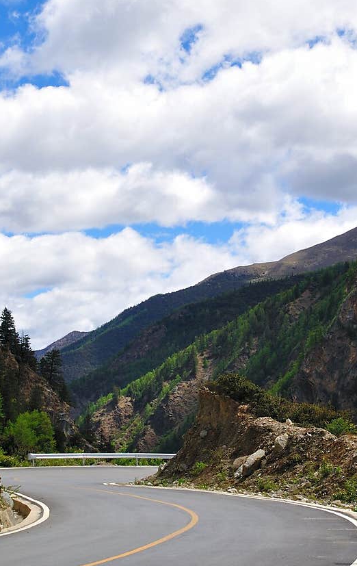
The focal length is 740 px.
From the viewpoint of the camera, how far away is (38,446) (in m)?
68.3

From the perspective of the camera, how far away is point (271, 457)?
26.8 m

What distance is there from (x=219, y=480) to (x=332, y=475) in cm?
676

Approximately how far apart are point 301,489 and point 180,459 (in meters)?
11.4

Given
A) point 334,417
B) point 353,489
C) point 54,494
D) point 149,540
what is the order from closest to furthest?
point 149,540, point 353,489, point 54,494, point 334,417

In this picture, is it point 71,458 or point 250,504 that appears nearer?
point 250,504

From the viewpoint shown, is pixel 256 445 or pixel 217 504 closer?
pixel 217 504

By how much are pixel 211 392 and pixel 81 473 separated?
379 inches

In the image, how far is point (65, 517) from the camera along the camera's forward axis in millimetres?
18676

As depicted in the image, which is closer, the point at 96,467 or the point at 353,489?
the point at 353,489

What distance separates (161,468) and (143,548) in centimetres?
2305

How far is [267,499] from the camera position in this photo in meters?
22.0

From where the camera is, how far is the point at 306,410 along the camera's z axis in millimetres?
32700

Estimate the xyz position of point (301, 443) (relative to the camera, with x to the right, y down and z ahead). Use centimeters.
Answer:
(438, 569, 2617)

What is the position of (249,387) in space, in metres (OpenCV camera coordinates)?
(3.34, 4.86, 34.48)

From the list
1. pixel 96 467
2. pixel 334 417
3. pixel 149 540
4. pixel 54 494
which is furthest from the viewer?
pixel 96 467

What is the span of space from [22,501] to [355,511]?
1030 cm

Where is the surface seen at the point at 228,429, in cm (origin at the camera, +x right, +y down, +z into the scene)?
(215, 633, 3205)

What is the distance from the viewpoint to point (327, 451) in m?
24.5

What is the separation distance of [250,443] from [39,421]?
45.6 meters

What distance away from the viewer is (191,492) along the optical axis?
86.4 ft

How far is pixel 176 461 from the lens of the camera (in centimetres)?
3347

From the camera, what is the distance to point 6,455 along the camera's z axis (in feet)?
170
